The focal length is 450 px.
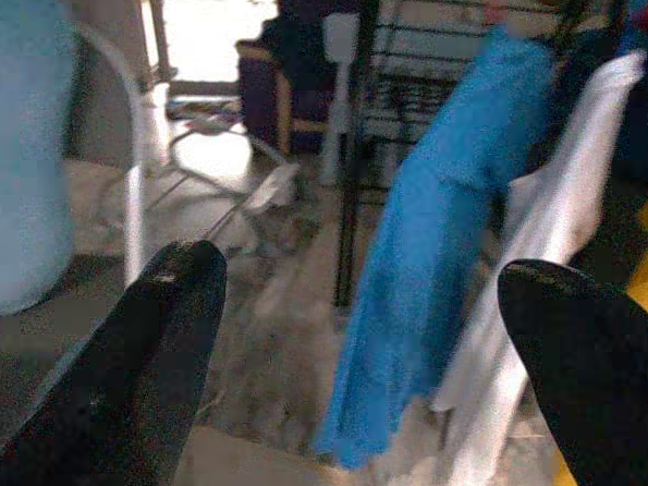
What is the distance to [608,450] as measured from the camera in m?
0.067

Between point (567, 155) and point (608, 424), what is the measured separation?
0.459 m

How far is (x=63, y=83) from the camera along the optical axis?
53.2 centimetres

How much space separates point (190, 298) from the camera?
77mm

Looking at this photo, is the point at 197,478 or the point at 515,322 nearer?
the point at 515,322

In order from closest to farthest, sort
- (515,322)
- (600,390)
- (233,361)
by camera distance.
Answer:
(600,390), (515,322), (233,361)

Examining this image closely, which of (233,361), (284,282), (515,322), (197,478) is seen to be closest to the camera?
(515,322)

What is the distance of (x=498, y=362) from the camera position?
1.709 feet

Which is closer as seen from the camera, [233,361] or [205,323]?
[205,323]

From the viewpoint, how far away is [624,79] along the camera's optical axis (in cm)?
45.9

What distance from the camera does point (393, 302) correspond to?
55.2 centimetres

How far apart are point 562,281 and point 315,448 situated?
0.884 metres

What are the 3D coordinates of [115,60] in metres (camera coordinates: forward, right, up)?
(0.583, -0.269, 0.237)

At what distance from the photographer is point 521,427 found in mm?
950

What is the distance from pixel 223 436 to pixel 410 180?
658mm

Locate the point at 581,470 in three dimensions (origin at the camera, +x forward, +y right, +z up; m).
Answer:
(0.074, 0.044, -0.039)

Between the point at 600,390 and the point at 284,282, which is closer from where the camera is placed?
the point at 600,390

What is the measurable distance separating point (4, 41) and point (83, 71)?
93 millimetres

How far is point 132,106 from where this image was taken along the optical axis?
1.932 ft

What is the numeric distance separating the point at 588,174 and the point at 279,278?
36.60 inches

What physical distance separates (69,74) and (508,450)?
0.997 m

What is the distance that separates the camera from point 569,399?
0.250 feet

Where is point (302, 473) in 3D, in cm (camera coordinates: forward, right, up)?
(82.7, -4.0, -43.2)
